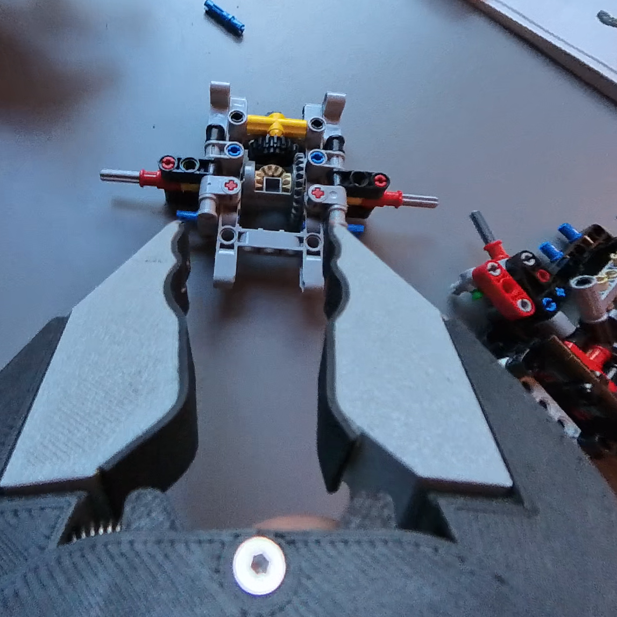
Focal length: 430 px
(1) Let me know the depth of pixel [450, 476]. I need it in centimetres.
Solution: about 6.9 cm
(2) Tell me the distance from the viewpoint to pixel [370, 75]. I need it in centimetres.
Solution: about 21.5 cm
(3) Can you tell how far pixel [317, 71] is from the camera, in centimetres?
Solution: about 20.8 cm
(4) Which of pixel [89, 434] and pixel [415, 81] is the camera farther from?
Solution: pixel [415, 81]
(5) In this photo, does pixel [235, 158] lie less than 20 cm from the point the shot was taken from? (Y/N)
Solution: Y
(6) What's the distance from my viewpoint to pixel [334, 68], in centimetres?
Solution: about 21.1 cm
